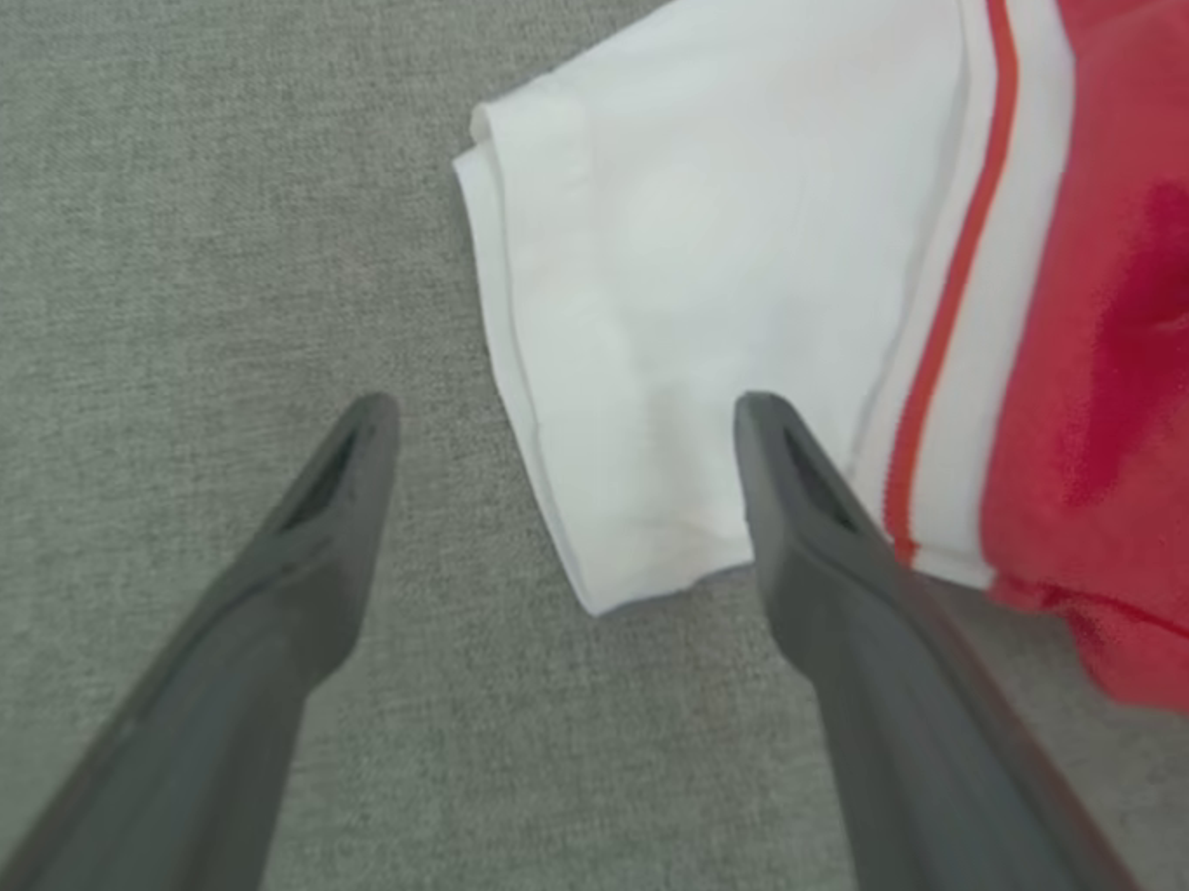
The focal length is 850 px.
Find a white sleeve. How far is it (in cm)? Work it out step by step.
Location: (704, 176)
Endpoints: (493, 361), (949, 174)
Size in pixels = sqrt((949 - 493)^2 + (361 - 174)^2) = 493 px
Real size: about 8.0 cm
Depth = focal length * real size / size in pixels = 850 * 8.0 / 493 = 13.8 cm
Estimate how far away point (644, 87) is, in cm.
14.2
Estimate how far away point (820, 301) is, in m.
0.131
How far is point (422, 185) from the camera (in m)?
0.137
